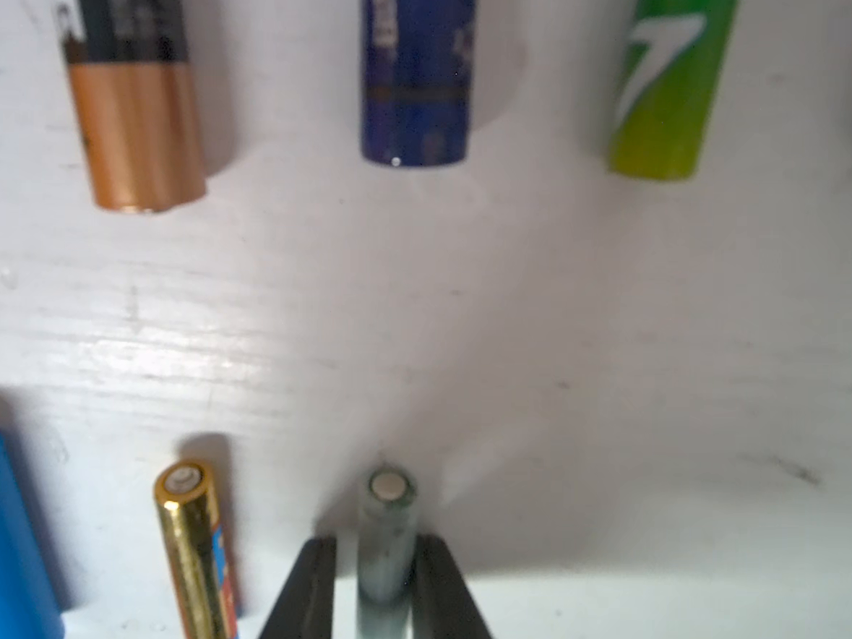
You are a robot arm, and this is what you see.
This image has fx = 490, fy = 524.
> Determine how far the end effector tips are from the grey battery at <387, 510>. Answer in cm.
2.2
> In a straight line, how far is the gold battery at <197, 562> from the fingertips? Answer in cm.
3.2
